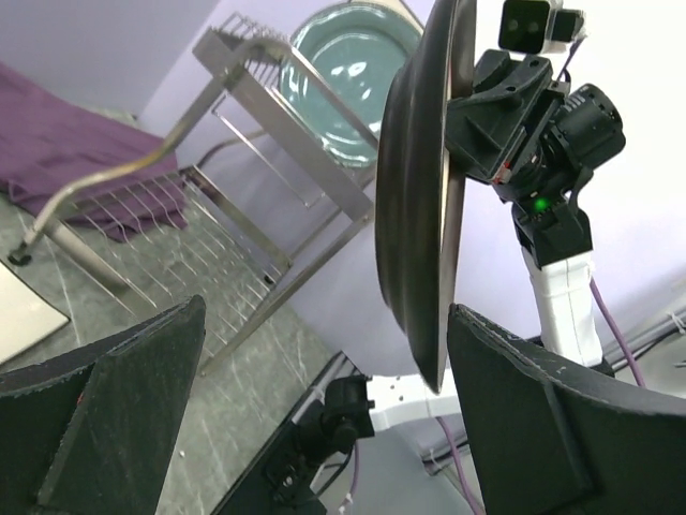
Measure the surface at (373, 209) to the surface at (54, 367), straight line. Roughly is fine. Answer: 36 cm.
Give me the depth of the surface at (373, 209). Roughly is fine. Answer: 42 cm.
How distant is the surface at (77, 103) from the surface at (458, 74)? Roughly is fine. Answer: 80 cm.
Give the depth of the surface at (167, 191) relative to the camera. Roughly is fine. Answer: 77 cm.
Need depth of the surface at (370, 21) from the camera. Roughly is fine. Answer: 57 cm.
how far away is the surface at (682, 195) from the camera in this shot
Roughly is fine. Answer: 69 cm.
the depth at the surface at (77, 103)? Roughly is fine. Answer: 80 cm.
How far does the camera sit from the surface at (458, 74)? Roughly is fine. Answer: 29 cm.
